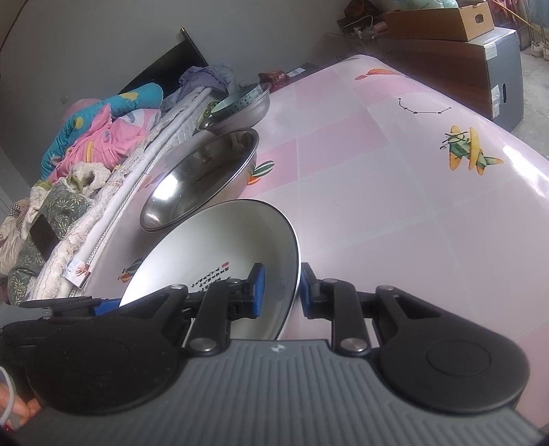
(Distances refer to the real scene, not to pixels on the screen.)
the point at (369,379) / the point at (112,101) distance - 144 cm
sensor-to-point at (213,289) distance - 9 cm
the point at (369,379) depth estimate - 4 cm
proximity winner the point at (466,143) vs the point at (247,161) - The point at (466,143)
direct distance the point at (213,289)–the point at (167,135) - 104 cm
